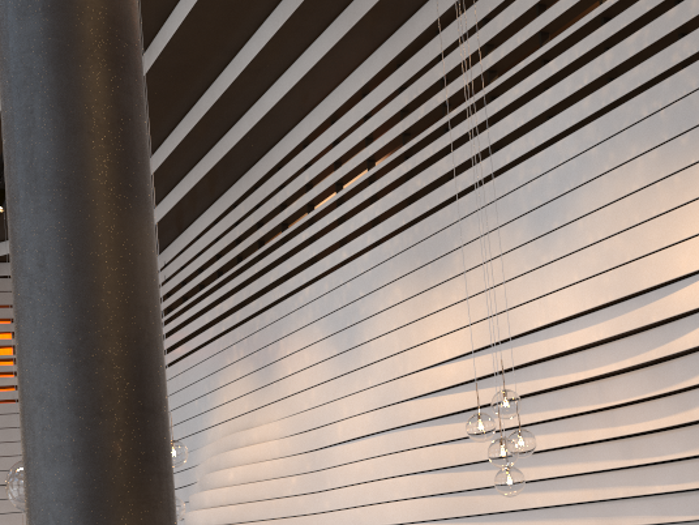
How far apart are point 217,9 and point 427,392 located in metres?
3.32

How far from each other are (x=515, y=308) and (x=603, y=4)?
1861mm

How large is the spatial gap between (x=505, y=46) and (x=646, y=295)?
2158mm

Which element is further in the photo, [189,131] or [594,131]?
[189,131]

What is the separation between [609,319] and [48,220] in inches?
163

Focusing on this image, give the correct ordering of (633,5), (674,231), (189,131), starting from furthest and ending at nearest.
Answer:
(189,131)
(633,5)
(674,231)

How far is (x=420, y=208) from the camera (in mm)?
8328

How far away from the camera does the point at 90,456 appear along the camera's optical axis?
2850mm

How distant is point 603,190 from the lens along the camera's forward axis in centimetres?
648

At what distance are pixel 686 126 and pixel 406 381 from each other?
325cm

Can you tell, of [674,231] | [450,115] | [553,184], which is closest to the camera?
[674,231]

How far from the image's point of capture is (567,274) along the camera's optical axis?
674 centimetres

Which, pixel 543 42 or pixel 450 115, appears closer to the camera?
pixel 543 42

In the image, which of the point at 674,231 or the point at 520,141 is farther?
the point at 520,141

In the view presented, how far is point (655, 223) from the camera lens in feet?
19.9

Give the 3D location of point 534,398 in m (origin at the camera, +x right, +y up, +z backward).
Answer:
(1.18, -0.87, -7.28)

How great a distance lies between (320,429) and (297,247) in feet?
5.46

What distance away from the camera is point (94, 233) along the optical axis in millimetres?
2998

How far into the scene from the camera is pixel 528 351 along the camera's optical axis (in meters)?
7.13

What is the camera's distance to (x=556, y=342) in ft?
22.6

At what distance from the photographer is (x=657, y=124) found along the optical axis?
6105 millimetres

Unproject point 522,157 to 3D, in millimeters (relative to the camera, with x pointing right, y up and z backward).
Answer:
(1084, 651, -7278)

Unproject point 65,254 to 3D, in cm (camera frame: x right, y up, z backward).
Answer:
(-71, 2, -297)
